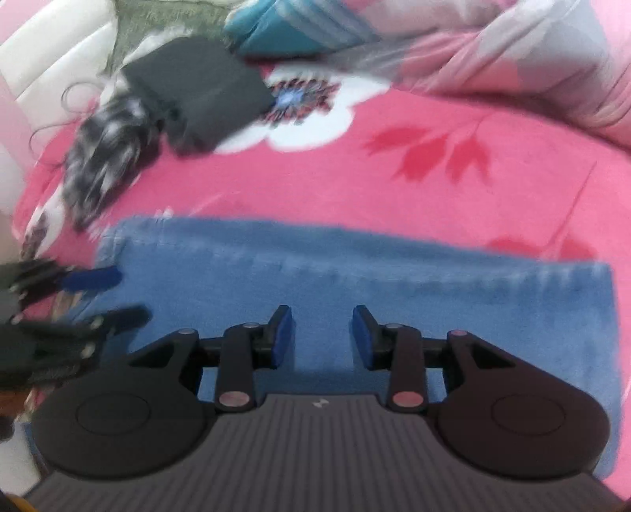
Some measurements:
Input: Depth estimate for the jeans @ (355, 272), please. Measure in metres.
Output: 0.206 m
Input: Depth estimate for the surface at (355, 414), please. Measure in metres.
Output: 0.053 m
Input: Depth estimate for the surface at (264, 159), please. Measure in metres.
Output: 0.314 m
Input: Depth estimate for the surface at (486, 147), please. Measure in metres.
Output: 0.264 m
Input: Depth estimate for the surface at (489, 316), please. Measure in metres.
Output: 0.174 m
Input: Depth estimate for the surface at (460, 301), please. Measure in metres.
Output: 0.182 m
